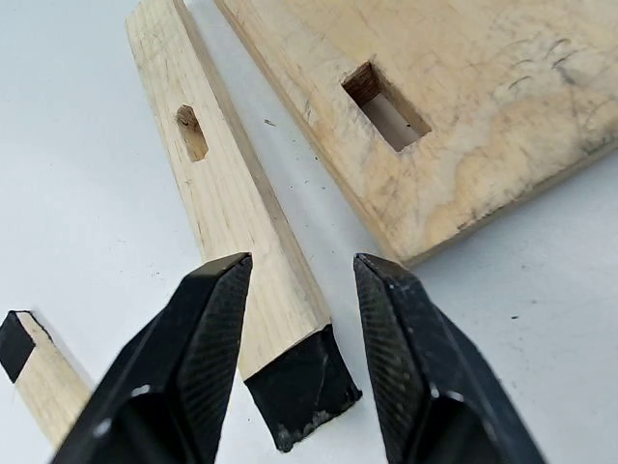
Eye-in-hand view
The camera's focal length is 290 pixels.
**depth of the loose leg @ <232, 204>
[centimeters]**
12.7 cm.

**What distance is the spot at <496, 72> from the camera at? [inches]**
3.8 in.

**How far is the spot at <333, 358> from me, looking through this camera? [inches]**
4.2 in.

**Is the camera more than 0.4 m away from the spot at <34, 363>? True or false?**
False.

